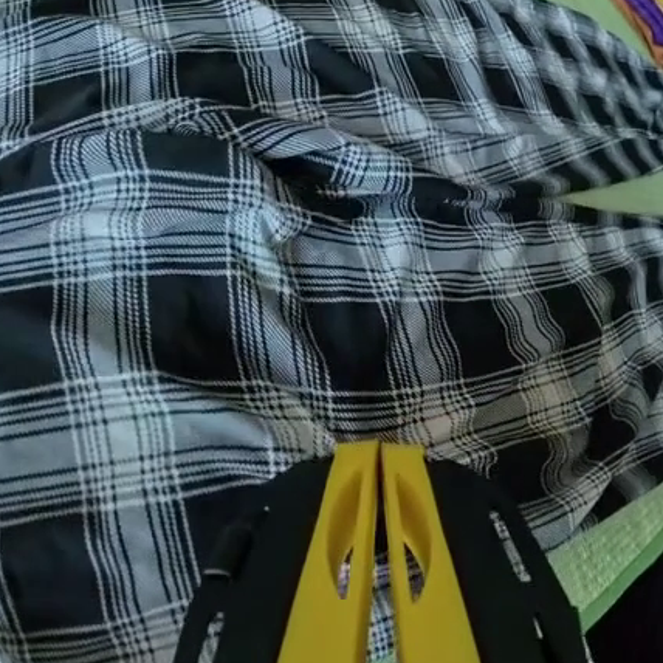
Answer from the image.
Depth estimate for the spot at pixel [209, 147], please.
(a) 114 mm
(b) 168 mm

b

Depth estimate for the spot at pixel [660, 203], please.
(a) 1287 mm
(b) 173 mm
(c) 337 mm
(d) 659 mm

c

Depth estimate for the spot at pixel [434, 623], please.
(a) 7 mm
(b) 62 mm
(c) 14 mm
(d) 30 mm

b

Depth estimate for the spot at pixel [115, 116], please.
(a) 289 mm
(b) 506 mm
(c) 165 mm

c

